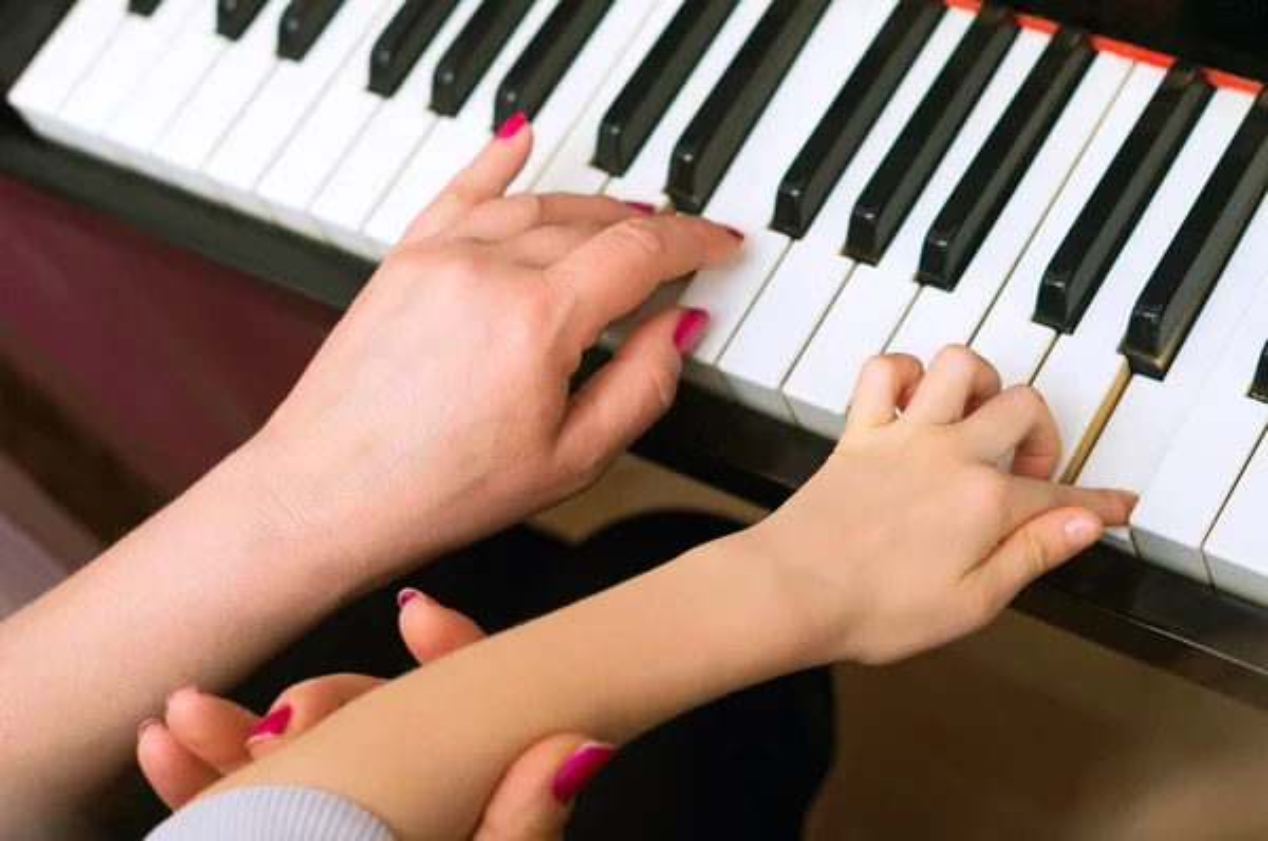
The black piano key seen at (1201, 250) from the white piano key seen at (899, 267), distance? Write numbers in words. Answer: Four inches.
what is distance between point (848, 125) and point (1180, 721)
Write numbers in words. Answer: Ten inches.
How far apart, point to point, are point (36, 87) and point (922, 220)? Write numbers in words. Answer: Fourteen inches.
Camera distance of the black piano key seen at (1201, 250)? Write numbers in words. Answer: Twenty-eight inches.
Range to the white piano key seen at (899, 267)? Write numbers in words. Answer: Twenty-nine inches.
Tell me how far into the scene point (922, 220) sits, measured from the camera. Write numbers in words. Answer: Twenty-nine inches.
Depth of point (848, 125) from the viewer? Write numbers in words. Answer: Thirty inches.
